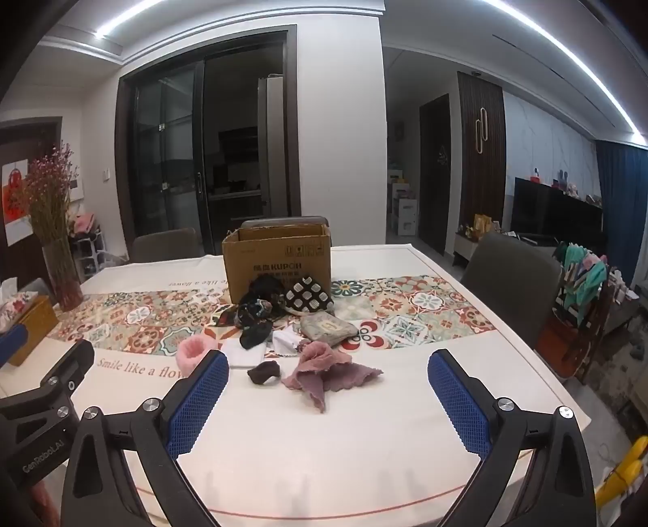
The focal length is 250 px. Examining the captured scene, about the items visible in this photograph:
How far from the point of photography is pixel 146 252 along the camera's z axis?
90.3 centimetres

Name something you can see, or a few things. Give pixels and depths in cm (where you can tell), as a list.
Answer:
- mauve cloth (324, 370): 33.7 cm
- white cloth (243, 352): 40.5 cm
- grey pouch (327, 329): 45.8 cm
- fluffy pink band (190, 352)
- black sock (254, 334): 42.4 cm
- open cardboard box (277, 259): 51.6 cm

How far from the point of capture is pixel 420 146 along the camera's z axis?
325.3 cm

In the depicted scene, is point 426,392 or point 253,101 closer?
point 426,392

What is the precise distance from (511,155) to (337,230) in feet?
8.121

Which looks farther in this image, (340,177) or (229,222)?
(229,222)

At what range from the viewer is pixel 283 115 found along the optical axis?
148.9cm

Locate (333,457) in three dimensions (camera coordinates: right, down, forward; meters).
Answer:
(0.006, 0.207, 0.236)

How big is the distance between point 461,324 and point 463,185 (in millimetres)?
2502

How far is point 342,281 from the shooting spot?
2.177 ft

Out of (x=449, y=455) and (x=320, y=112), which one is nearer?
(x=449, y=455)

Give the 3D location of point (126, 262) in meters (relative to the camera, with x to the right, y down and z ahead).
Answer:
(-1.756, -0.151, 1.658)

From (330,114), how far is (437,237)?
92.12 inches

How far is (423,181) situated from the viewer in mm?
3364

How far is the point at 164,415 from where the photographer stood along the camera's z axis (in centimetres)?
5.8

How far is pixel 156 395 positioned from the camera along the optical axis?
0.297m

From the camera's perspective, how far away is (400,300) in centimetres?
56.3

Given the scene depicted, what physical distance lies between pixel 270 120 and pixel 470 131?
2.083m
